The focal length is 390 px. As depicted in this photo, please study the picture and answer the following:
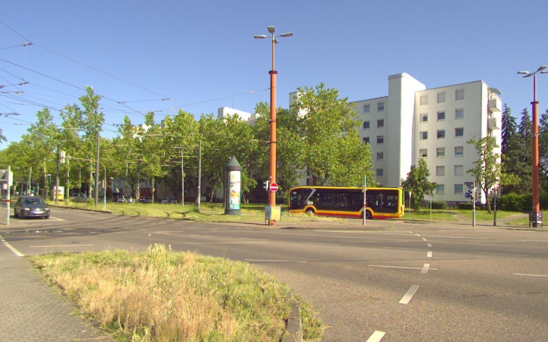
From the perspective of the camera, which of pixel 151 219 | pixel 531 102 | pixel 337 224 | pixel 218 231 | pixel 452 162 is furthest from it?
pixel 452 162

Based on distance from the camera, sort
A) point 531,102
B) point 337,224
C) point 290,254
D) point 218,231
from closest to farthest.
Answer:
1. point 290,254
2. point 218,231
3. point 337,224
4. point 531,102

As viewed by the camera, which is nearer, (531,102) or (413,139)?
(531,102)

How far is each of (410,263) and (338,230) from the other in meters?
10.3

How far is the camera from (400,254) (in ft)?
33.7

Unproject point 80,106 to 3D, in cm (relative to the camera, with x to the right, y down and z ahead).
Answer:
(-2256, -716, 4474)

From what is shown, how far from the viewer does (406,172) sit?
171ft

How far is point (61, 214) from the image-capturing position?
28.3 m

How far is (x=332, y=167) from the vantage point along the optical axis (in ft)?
154

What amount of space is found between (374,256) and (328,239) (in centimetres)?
458

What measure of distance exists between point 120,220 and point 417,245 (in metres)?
17.9

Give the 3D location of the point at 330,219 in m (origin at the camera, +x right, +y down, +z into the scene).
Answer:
(4.01, 3.37, 27.63)

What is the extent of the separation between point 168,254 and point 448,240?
36.2ft

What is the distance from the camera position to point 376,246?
12.1m

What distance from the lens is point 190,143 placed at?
60.0 m

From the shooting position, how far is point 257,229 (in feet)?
59.2

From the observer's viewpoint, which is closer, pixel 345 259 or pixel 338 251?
pixel 345 259

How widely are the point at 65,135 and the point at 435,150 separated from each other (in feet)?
178

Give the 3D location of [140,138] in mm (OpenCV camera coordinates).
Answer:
(-20162, -4720, 57855)

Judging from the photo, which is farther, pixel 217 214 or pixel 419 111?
pixel 419 111

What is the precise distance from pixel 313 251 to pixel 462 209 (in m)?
44.4

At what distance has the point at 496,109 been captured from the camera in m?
68.7

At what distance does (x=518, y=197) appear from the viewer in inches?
2005
